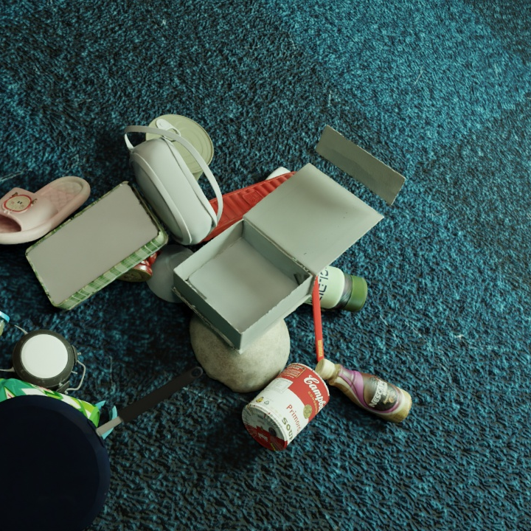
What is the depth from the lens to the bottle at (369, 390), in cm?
114.7
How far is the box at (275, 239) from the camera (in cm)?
109.2
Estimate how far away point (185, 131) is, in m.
1.198
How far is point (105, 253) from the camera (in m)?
1.022
